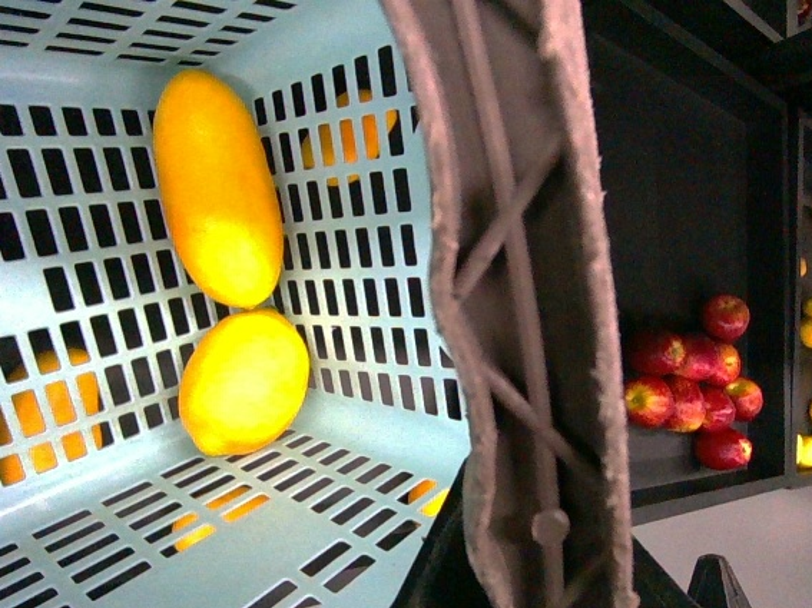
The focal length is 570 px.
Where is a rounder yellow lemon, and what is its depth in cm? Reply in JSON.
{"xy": [244, 378], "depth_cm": 28.0}
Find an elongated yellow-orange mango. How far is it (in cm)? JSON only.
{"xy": [216, 186], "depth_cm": 25.6}
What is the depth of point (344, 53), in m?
0.249
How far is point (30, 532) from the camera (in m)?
0.255
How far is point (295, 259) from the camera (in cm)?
30.4
